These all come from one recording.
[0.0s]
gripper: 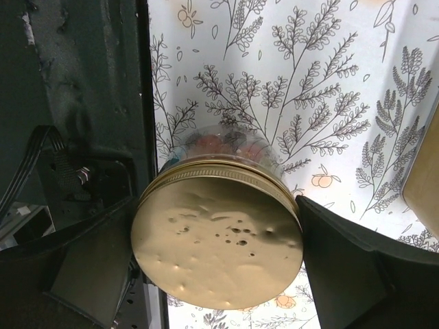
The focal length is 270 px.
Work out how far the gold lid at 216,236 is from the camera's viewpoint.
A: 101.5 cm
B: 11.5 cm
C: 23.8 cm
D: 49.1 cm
B
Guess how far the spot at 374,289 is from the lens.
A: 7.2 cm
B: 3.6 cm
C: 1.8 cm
A
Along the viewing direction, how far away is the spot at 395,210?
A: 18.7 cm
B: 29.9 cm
A
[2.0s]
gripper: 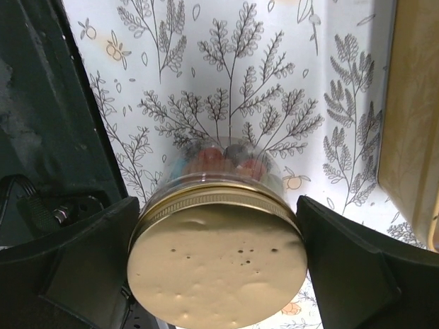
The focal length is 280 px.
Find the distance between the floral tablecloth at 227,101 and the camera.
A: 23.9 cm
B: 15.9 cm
B
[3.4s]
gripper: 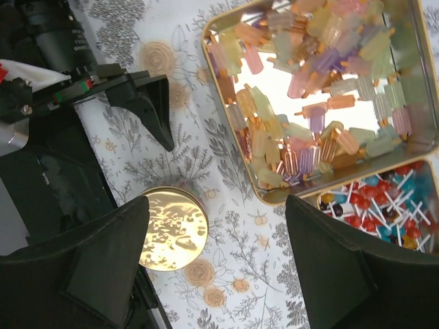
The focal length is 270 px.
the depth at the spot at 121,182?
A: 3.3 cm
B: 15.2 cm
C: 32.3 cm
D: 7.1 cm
C
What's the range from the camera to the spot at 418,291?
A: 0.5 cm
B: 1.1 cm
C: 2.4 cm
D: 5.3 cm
D
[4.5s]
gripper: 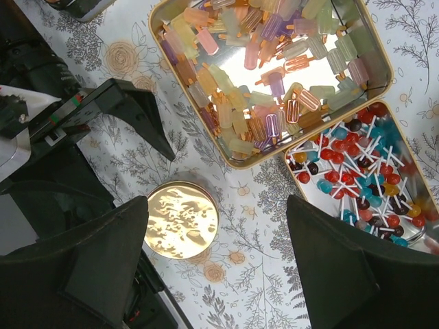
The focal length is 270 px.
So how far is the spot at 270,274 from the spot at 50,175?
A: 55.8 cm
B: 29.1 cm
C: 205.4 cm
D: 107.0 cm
B
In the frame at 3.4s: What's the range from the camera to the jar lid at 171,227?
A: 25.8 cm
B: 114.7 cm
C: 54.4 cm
A
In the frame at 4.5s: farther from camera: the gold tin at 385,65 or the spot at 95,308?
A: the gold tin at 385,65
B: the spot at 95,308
A
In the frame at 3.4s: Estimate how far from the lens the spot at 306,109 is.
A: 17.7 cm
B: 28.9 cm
B
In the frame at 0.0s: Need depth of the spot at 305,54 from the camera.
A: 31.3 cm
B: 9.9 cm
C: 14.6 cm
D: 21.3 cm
C
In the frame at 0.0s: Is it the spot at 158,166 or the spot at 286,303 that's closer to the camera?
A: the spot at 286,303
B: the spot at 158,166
B
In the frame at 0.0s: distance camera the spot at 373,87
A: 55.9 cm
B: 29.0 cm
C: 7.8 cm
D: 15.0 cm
D
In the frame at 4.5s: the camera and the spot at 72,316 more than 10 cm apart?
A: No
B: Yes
A
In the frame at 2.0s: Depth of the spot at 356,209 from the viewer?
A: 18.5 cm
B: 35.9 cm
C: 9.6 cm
A
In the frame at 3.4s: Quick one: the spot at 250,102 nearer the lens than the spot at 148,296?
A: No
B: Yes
B
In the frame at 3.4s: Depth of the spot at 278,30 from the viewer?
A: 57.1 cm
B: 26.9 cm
B
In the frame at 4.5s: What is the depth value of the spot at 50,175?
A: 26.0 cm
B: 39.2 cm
A
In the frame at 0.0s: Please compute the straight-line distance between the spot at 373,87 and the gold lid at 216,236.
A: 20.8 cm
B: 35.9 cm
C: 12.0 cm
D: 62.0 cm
C
